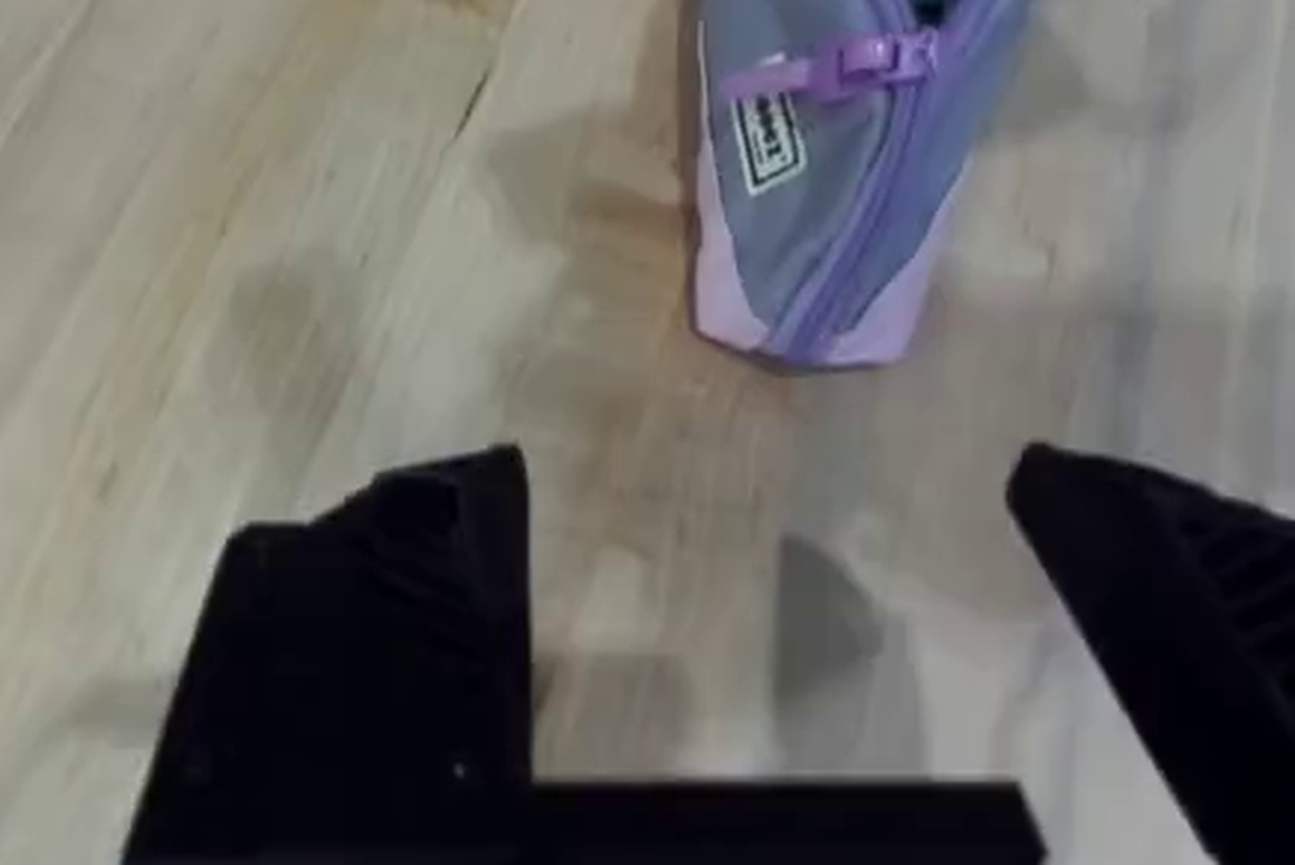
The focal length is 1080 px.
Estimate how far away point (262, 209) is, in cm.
36.2
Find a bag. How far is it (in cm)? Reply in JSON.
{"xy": [847, 90], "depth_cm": 29.7}
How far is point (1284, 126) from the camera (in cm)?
41.2
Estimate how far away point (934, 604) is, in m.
0.339
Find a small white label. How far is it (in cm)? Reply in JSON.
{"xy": [761, 111], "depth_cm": 32.9}
